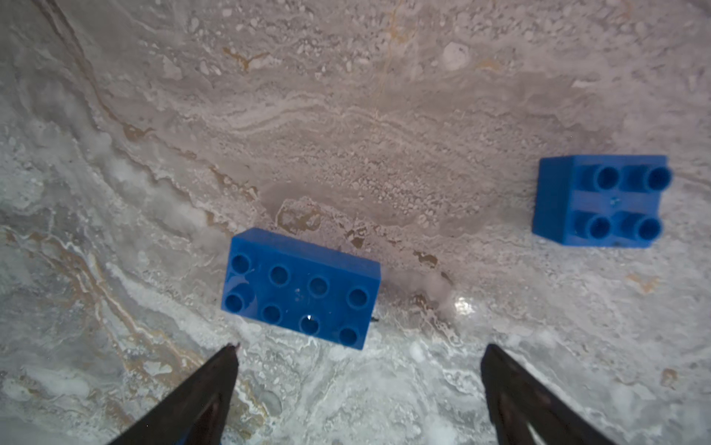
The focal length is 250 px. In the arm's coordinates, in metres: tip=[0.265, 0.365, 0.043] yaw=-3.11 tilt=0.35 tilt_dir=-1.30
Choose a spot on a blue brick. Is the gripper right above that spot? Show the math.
Blue brick: at (300, 286)
Going straight down, the gripper lands at: (359, 345)
Gap right in the picture ≈ -0.024 m
Gap up in the picture ≈ 0.024 m
Picture right, in the arm's axes = (cos(yaw), sin(yaw)) = (cos(-3.11), sin(-3.11)) = (-1.000, -0.032)
Picture up, in the arm's axes = (-sin(yaw), cos(yaw)) = (0.032, -1.000)
Move = gap right × picture right + gap up × picture up = -0.024 × (-1.000, -0.032) + 0.024 × (0.032, -1.000) = (0.025, -0.023) m
New position = tip + move = (0.265, 0.365) + (0.025, -0.023) = (0.290, 0.342) m
Length of the move = √(0.025² + (-0.023)²) = 0.034 m
Lined up (within 0.02 m)? 0.034 ≥ 0.02, so no
